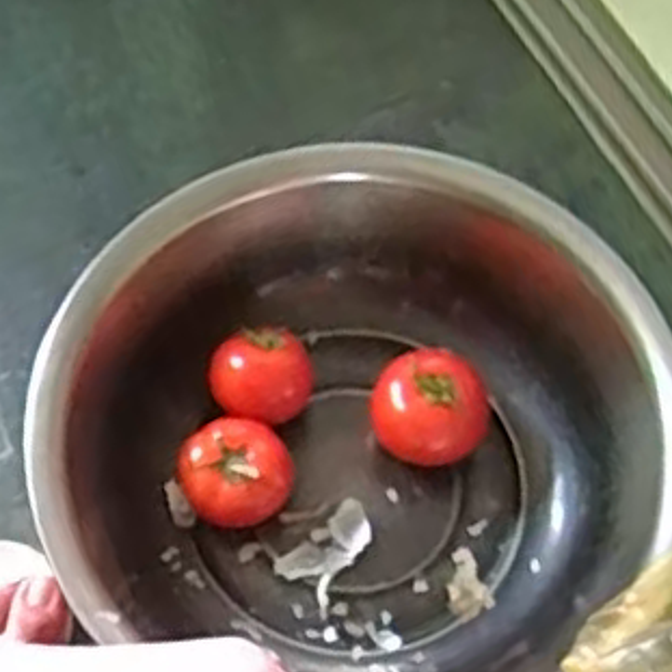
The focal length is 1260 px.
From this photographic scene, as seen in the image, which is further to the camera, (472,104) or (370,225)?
(472,104)

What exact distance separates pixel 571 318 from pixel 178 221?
252 mm

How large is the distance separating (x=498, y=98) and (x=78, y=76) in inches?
12.41

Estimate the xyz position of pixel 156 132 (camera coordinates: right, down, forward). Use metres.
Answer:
(-0.133, -0.150, 0.935)

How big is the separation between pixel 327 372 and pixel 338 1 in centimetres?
31.7

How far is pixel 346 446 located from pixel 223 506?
11.4 centimetres

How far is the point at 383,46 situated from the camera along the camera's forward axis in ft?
3.180

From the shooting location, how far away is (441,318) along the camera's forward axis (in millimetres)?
857

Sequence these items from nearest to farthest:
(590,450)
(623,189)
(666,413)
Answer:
(666,413), (590,450), (623,189)

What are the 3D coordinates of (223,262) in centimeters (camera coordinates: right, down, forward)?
(-7.2, -4.7, 80.8)

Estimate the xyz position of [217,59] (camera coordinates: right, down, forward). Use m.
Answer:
(-0.091, -0.210, 0.965)

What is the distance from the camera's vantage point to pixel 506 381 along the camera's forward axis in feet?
2.794

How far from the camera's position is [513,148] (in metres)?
0.947

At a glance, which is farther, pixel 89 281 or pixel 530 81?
pixel 530 81

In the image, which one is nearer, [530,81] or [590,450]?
[590,450]

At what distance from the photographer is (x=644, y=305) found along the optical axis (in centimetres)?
75.8

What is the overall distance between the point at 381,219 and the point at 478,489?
0.605ft

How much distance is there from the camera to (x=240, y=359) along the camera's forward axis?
792mm

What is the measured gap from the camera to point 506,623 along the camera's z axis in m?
0.759

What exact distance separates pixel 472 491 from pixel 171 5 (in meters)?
0.451

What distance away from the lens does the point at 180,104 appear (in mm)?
948

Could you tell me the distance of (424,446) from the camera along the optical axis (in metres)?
0.796

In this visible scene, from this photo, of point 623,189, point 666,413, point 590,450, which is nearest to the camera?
point 666,413
